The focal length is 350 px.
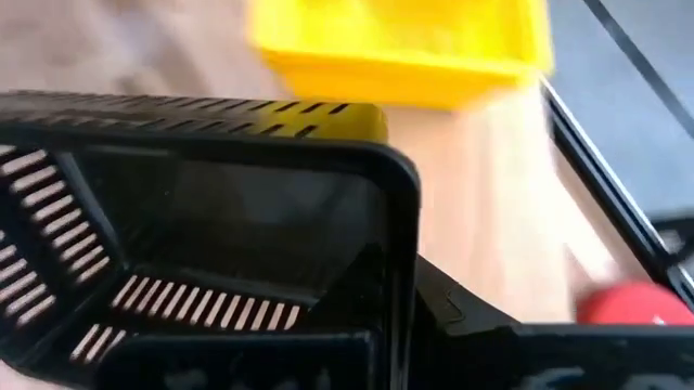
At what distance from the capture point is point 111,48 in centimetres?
38.9

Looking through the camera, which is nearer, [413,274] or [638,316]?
[413,274]

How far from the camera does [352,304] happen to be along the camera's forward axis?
0.217 ft

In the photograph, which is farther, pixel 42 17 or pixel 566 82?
pixel 566 82

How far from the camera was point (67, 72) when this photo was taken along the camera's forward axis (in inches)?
14.90

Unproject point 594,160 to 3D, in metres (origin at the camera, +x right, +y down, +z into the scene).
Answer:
(0.273, -0.043, 0.403)

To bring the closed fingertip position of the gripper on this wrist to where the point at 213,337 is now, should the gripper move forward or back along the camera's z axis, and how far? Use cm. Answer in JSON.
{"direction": "back", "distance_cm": 7.4}

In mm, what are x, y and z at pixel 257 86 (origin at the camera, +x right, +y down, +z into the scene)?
(-113, -127, 398)

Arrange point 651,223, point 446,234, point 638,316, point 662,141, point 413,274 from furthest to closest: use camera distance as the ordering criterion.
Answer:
1. point 662,141
2. point 651,223
3. point 638,316
4. point 446,234
5. point 413,274

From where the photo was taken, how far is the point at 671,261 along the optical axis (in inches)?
14.95

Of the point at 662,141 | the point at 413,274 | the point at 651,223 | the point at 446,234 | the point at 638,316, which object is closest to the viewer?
the point at 413,274

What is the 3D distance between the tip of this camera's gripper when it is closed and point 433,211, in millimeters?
134

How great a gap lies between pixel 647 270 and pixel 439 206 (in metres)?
0.319

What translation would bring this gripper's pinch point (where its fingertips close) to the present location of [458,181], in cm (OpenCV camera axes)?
(5.9, -3.0, 13.4)

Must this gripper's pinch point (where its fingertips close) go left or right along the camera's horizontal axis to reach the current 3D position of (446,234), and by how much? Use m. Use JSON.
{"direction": "right", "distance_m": 0.049}

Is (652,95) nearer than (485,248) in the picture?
No

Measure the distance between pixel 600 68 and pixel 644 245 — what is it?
1.400m

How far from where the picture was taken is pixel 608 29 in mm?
1501

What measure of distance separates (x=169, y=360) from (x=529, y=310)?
243 mm

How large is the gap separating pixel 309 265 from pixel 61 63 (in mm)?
409

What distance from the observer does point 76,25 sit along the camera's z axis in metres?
0.390

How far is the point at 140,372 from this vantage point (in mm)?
36

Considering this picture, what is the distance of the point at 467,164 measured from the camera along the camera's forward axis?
24.7 cm

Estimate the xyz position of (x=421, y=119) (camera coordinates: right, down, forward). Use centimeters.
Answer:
(4.6, -5.6, 25.2)

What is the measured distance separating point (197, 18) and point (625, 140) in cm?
159.7

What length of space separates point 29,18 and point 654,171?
1830 mm

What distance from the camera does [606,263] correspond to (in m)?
0.392
